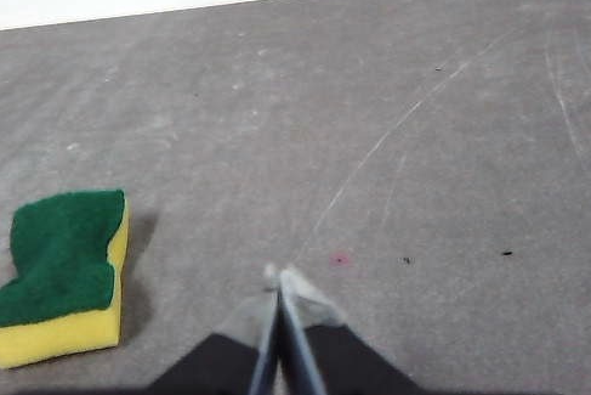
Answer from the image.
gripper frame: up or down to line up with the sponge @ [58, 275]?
You'd move down.
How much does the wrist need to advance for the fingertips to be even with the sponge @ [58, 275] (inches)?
It's 4.9 in.
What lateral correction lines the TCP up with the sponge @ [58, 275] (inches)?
Should be 4.4 in to the left.
